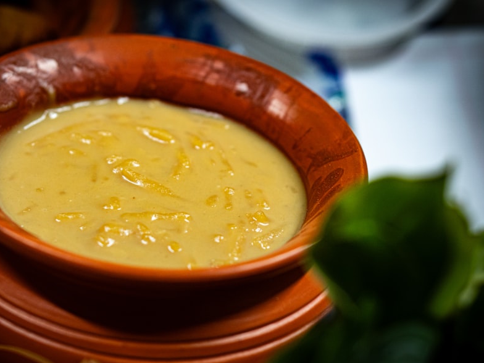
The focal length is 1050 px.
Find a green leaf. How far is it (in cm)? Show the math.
Position in the image: (394, 251)
Edge pixels: (323, 276), (467, 225)
Size in pixels = √((467 - 323)² + (276 - 225)²) = 153 px
Physical size ≈ 4.5 cm
Distance from the camera = focal length × physical size / size in pixels = 1050 × 4.5 / 153 = 30.9 cm
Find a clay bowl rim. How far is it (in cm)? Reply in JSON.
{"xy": [109, 268], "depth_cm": 36.7}
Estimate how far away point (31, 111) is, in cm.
48.3
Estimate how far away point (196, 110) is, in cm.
51.5
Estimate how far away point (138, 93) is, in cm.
51.3
